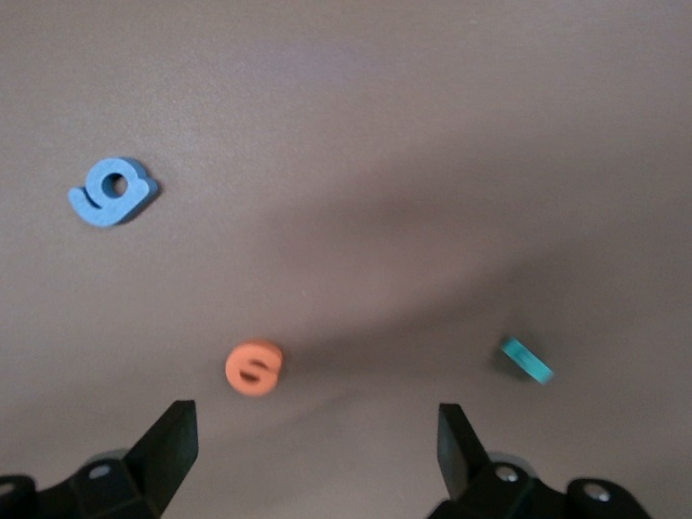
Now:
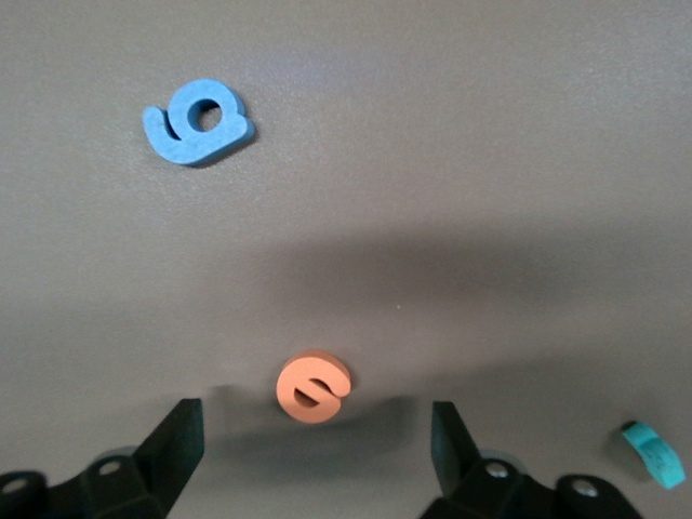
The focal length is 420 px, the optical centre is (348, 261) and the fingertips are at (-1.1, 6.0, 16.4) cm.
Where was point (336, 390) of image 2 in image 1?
[271, 367]
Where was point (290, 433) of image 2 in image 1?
[246, 405]
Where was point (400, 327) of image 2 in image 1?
[309, 307]
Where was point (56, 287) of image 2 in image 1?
[43, 336]
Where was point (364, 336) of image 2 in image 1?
[284, 320]
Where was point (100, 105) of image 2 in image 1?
[34, 194]
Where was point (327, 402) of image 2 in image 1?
[266, 377]
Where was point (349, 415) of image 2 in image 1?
[288, 382]
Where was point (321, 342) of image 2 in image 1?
[253, 332]
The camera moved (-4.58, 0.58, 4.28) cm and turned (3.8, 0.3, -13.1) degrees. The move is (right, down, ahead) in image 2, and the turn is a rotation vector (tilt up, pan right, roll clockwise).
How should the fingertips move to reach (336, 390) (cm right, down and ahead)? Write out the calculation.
Match in image 1: (271, 367)
Lens distortion: small
Corrected for the turn = (271, 367) rotated by (-3.8, -0.3, 13.1) degrees = (242, 376)
Shift in x = 242 − 336 = -94 px
Pixels from centre = 242 − 348 = -106 px
Depth = (focal length × move right − pixels from centre × move ahead) / shift = (420 × (-4.58) − (-106) × 4.28) / (-94) = (-1923.6 − (-453.68)) / (-94) = -1469.92 / (-94) = 15.6 cm
Right of the camera = (x − centre x) × depth / focal length = (336 − 348) × 15.6 / 420 = -0.4 cm
Down from the camera = (y − centre y) × depth / focal length = (390 − 261) × 15.6 / 420 = 4.8 cm
From the fingertips = (right, down, depth) − fingertips = (-0.4, 4.8, 15.6) − (-1.1, 6.0, 16.4) = (0.7, -1.2, -0.8) cm
Between the fingers? maybe
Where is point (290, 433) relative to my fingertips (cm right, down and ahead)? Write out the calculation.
Match in image 1: (246, 405)
Lens distortion: small
Corrected for the turn = (246, 405) rotated by (-3.8, -0.3, 13.1) degrees = (207, 409)
Shift in x = 207 − 290 = -83 px
Pixels from centre = 207 − 348 = -141 px
Depth = (focal length × move right − pixels from centre × move ahead) / shift = (420 × (-4.58) − (-141) × 4.28) / (-83) = (-1923.6 − (-603.48)) / (-83) = -1320.12 / (-83) = 15.9 cm
Right of the camera = (x − centre x) × depth / focal length = (290 − 348) × 15.9 / 420 = -2.2 cm
Down from the camera = (y − centre y) × depth / focal length = (433 − 261) × 15.9 / 420 = 6.5 cm
From the fingertips = (right, down, depth) − fingertips = (-2.2, 6.5, 15.9) − (-1.1, 6.0, 16.4) = (-1.1, 0.5, -0.5) cm
Between the fingers? yes
